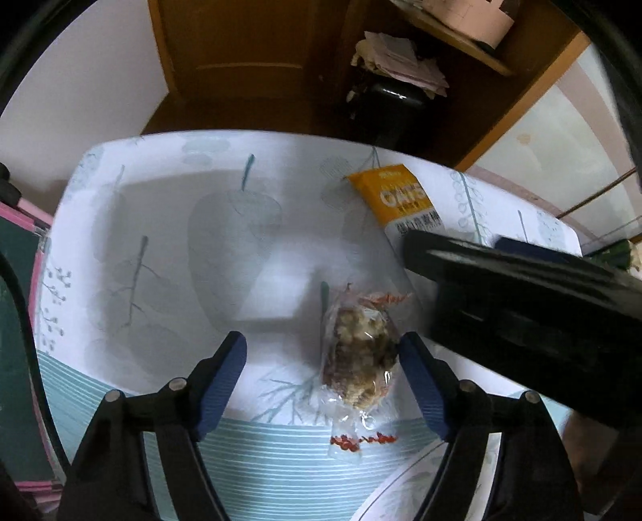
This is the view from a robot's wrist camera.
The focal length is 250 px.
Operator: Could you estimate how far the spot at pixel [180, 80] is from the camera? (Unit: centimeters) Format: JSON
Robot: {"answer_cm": 80.4}
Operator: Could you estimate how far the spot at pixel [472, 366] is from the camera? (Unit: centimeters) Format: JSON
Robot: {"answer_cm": 13.6}
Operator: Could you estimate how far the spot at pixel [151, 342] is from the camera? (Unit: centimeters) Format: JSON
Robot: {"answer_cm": 11.0}
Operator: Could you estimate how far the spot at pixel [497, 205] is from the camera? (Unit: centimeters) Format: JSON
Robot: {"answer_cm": 18.1}
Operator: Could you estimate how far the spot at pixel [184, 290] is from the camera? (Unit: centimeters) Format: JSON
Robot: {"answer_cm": 12.1}
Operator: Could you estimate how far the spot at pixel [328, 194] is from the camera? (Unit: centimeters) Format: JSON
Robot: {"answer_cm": 15.0}
